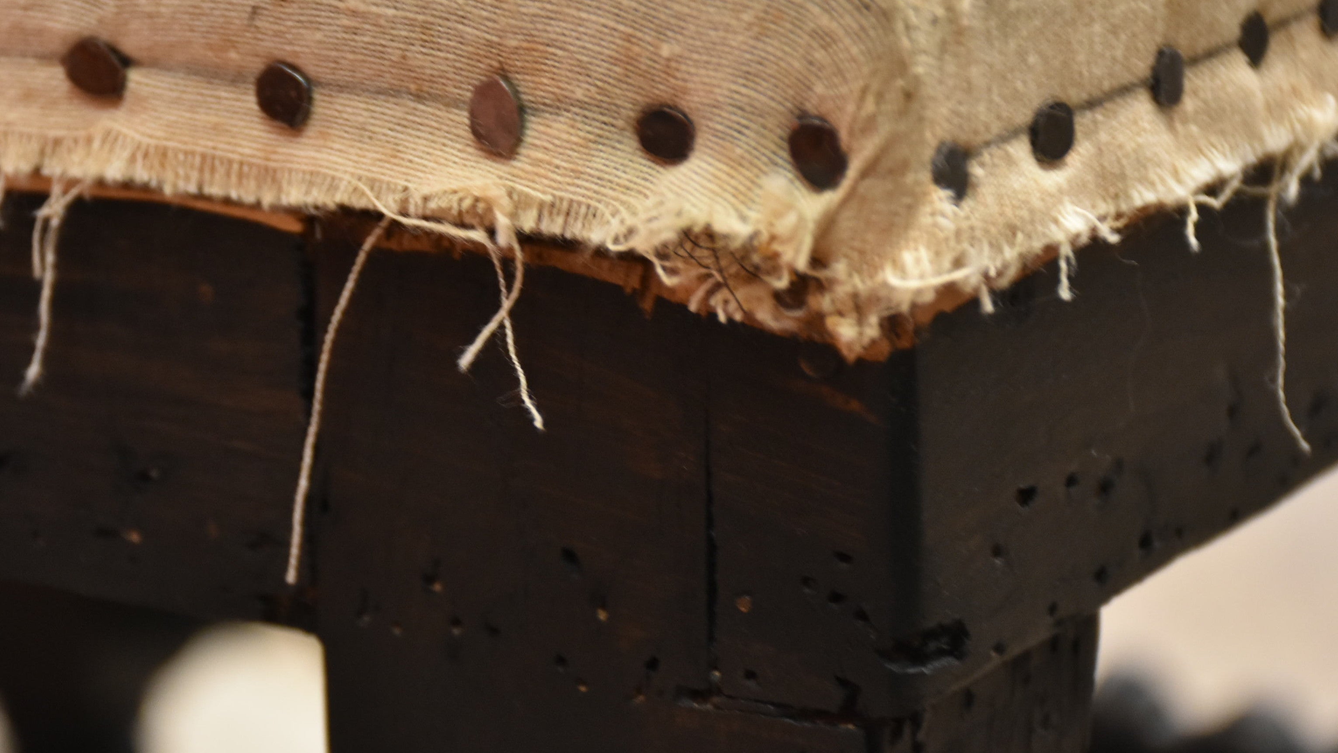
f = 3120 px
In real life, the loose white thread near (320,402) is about 4.0 cm long.
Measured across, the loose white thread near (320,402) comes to 0.1 cm.
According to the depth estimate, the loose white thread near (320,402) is 33.7 cm from the camera.
